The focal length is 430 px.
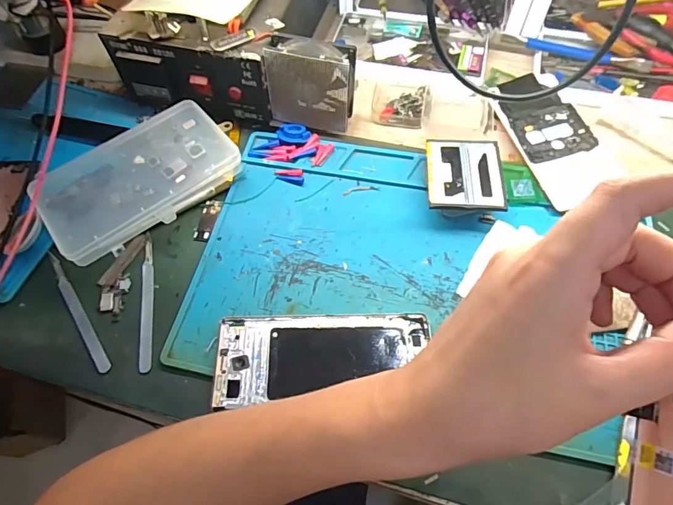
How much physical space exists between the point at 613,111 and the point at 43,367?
0.569 m

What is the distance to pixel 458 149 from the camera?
1.292 feet

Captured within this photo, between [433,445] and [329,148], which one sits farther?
[329,148]

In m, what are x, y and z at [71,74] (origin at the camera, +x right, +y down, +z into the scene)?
(-0.304, -0.205, 0.478)

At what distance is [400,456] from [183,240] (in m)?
0.280

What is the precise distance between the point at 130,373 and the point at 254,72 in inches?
10.95

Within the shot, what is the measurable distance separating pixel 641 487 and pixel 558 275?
0.110m

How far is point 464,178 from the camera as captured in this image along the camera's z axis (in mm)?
377

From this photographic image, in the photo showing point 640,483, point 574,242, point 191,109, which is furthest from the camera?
point 191,109

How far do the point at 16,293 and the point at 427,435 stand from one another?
0.364 m

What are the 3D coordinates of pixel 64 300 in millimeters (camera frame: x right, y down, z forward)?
(-227, 40, 347)

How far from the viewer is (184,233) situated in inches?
15.13

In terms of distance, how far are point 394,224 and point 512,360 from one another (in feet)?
0.779

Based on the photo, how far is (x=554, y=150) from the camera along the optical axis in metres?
0.410

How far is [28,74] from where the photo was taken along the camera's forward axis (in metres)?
0.493

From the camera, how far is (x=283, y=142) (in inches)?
16.81

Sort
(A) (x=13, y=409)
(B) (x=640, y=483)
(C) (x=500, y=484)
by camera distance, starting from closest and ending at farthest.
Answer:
(B) (x=640, y=483) → (C) (x=500, y=484) → (A) (x=13, y=409)

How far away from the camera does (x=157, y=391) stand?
322mm

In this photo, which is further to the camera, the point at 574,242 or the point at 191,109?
the point at 191,109

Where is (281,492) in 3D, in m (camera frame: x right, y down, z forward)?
(-0.028, 0.119, 0.211)

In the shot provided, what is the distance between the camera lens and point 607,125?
1.450 ft

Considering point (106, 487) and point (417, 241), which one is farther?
point (417, 241)

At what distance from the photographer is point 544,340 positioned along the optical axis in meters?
0.156
